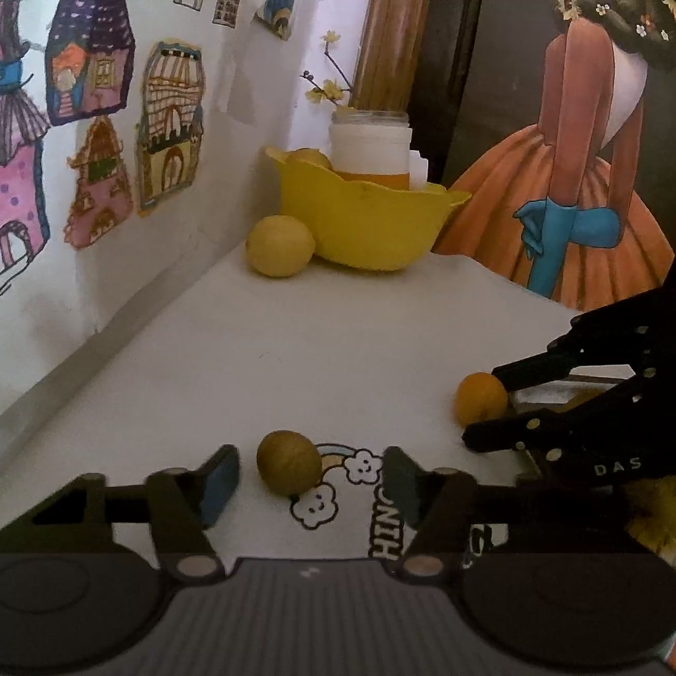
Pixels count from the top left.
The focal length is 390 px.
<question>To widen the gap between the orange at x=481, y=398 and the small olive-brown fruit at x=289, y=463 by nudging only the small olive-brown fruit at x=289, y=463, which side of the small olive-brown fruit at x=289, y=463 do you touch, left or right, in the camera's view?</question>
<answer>right</answer>
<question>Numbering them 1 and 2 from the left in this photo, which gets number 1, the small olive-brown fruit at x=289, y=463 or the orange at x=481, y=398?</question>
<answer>the small olive-brown fruit</answer>
